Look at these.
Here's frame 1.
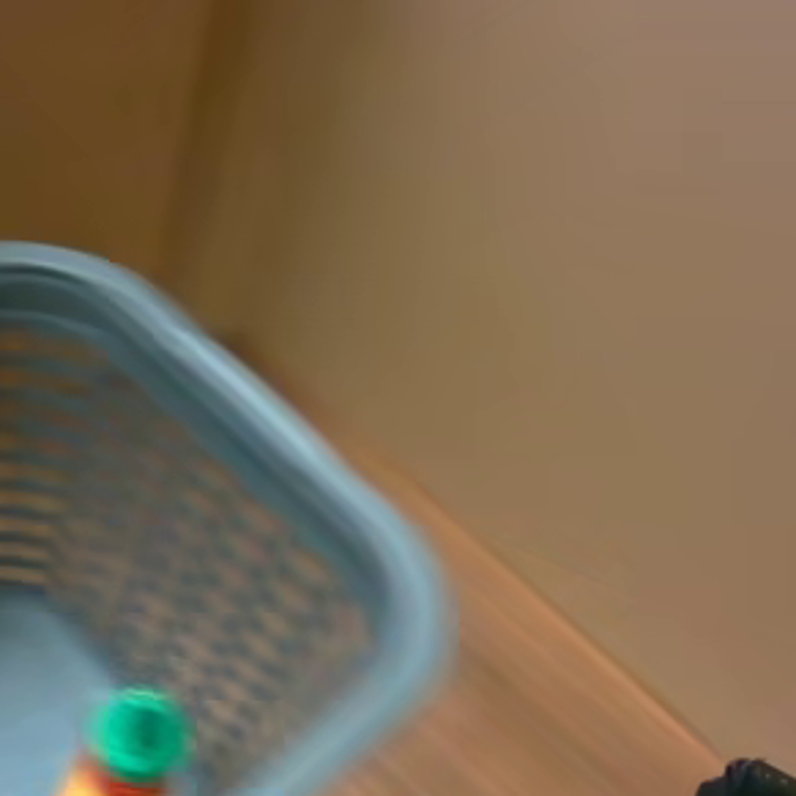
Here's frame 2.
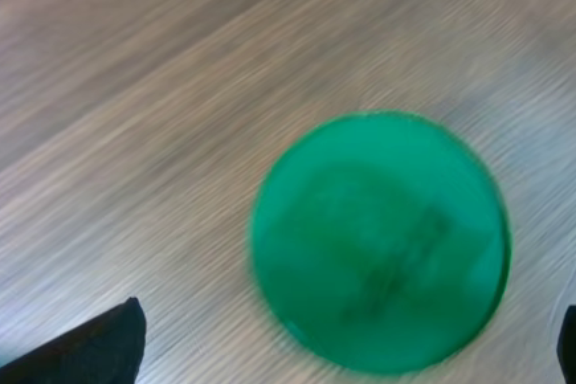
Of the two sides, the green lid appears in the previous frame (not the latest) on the left.
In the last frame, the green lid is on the right.
